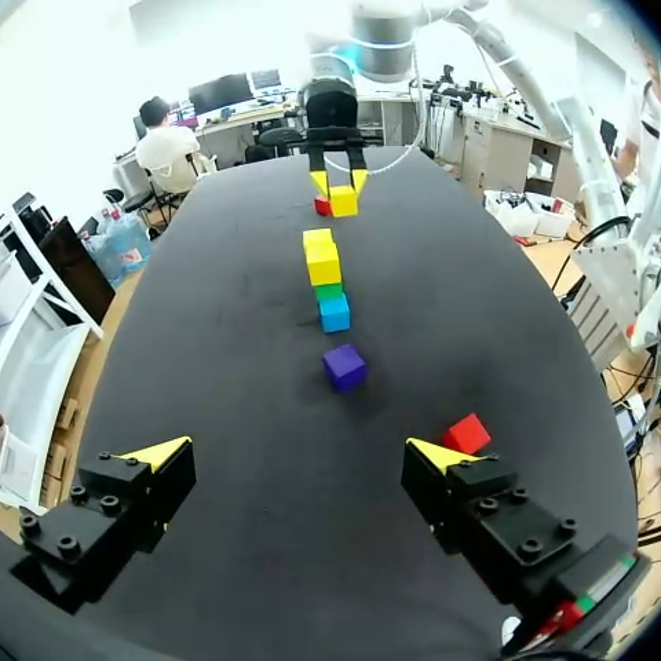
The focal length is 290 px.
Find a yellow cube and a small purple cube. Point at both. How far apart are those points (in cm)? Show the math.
Yellow cube: pixel (321, 254), depth ≈ 27.9 cm
Small purple cube: pixel (346, 368), depth ≈ 26.5 cm
Gap in the image plane ≈ 11.3 cm
Depth gap = 27.9 - 26.5 = 1.4 cm
Total distance = sqrt(gap in the image plane^2 + depth gap^2) = sqrt(11.3^2 + 1.4^2) = 11.4 cm
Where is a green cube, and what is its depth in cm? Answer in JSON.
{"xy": [325, 292], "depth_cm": 31.0}
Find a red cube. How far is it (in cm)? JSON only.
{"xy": [466, 437], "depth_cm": 20.3}
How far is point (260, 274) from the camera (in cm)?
41.6
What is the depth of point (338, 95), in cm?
26.4
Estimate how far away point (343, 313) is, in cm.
30.8
